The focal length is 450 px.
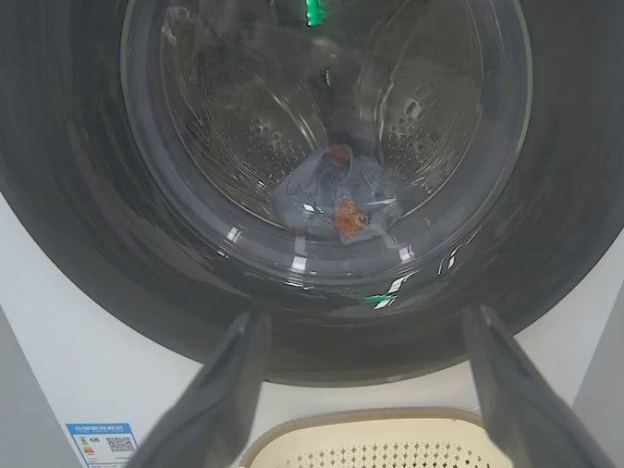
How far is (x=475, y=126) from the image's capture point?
1.222 feet

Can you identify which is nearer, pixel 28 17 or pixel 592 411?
pixel 28 17

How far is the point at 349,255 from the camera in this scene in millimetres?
447

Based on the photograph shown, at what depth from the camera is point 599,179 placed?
0.319 meters

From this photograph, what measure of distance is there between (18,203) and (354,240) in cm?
28.1

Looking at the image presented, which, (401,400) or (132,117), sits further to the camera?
(401,400)

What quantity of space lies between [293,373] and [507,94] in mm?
303

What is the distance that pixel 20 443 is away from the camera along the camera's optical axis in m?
0.657

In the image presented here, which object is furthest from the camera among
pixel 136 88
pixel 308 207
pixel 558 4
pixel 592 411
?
pixel 592 411

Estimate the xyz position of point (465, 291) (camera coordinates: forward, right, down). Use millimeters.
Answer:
(373, 134, 51)

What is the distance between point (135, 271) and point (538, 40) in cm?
35.2

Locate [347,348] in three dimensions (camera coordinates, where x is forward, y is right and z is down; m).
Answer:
(0.399, 0.033, 0.104)

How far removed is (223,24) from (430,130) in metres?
0.192

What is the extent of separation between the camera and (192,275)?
0.391 metres

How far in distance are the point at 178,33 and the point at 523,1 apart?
252mm

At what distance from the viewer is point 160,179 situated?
1.286ft

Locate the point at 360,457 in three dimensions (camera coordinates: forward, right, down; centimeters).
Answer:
(51.1, 5.9, 26.8)

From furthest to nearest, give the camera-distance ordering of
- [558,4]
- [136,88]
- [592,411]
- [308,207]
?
[592,411]
[308,207]
[136,88]
[558,4]

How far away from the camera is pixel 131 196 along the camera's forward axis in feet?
1.232

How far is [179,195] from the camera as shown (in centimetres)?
40.2

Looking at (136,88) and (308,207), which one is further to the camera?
(308,207)

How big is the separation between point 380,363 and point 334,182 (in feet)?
0.645

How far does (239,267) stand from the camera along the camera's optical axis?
16.09 inches
